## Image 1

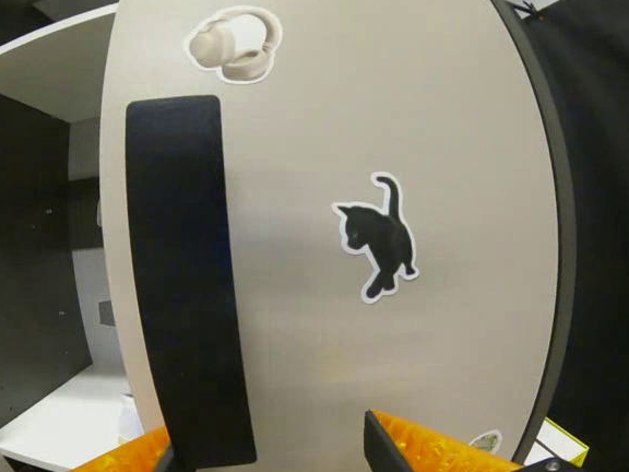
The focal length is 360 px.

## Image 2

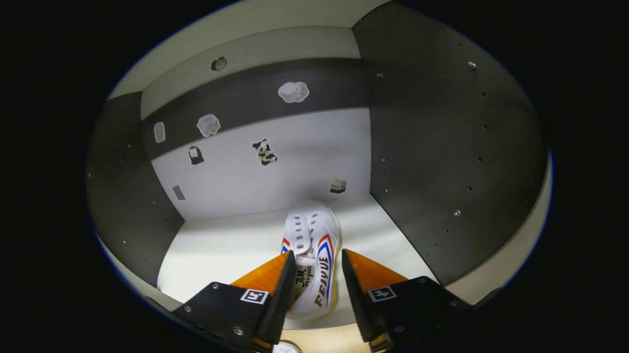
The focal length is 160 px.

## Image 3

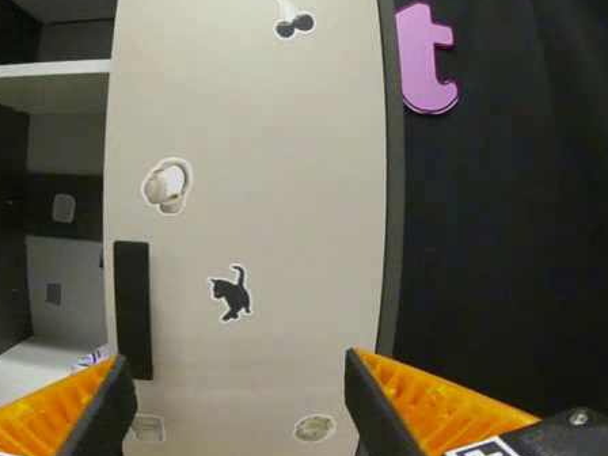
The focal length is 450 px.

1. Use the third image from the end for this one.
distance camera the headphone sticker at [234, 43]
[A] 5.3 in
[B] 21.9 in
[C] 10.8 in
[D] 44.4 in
[A] 5.3 in
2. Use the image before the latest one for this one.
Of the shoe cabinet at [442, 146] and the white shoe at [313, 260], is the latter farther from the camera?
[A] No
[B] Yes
[B] Yes
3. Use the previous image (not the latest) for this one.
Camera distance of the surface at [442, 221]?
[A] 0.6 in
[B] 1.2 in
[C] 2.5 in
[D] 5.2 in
[D] 5.2 in
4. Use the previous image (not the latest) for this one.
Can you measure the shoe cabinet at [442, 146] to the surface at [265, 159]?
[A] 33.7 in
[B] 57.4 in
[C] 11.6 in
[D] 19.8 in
[C] 11.6 in
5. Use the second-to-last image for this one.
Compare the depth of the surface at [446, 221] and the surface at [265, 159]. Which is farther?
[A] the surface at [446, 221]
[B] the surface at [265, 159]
[B] the surface at [265, 159]
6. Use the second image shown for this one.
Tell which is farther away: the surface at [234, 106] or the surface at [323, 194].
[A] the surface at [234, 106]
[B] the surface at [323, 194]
[B] the surface at [323, 194]
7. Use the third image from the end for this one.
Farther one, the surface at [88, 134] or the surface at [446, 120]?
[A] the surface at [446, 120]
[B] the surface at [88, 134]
[B] the surface at [88, 134]
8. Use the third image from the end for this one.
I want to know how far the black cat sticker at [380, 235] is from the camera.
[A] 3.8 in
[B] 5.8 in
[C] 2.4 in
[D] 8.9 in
[B] 5.8 in
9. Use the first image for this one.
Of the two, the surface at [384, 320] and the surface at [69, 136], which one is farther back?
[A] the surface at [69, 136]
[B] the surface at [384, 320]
[A] the surface at [69, 136]
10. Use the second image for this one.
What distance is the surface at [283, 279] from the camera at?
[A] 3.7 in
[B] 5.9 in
[A] 3.7 in
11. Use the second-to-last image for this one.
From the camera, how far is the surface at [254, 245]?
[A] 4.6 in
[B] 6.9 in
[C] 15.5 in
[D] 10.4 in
[D] 10.4 in
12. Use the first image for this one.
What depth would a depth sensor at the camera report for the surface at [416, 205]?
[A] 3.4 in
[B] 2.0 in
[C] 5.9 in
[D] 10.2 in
[C] 5.9 in
